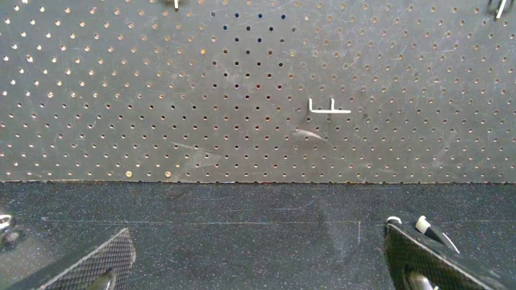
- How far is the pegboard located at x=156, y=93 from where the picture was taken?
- 31 cm
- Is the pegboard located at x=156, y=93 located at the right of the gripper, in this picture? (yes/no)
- no
